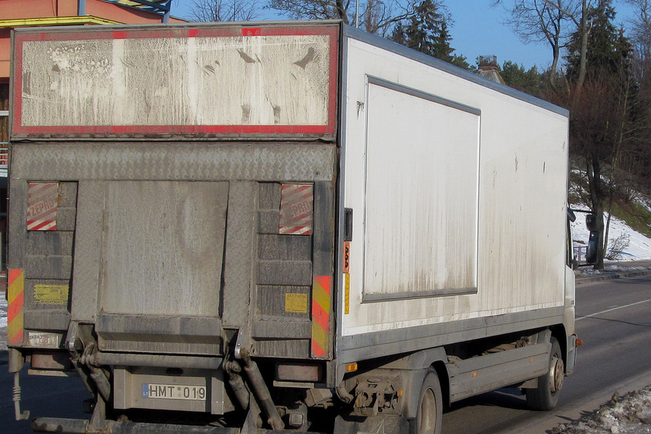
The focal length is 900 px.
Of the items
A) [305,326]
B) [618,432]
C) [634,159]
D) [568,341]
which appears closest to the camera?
[305,326]

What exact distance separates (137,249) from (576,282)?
3231cm

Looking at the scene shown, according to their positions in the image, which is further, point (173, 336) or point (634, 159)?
point (634, 159)

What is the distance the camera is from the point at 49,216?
6287 millimetres

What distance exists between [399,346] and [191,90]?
237cm

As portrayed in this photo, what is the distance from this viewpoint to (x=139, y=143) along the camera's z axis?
247 inches

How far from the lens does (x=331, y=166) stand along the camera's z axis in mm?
5824

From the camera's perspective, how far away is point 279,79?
6025 mm

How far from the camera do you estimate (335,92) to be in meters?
5.89

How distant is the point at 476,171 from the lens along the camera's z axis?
7.81m

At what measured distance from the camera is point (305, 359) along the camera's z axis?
577cm

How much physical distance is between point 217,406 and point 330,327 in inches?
38.5

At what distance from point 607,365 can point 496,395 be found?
3497 millimetres

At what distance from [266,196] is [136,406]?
173 cm

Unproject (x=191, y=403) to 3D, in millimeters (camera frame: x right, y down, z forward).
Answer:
(-909, 1267, 6083)

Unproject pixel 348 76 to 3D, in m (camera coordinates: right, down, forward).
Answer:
(0.15, -0.93, 5.95)

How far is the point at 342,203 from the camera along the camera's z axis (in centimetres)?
578

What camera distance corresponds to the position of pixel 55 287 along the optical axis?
20.5 ft

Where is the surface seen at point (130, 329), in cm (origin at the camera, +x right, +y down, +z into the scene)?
(-132, 76, 605)

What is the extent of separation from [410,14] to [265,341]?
38.0 meters

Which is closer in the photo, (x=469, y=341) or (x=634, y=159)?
(x=469, y=341)

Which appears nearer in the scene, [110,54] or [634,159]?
[110,54]

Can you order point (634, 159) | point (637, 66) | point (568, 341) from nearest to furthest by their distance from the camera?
point (568, 341), point (634, 159), point (637, 66)
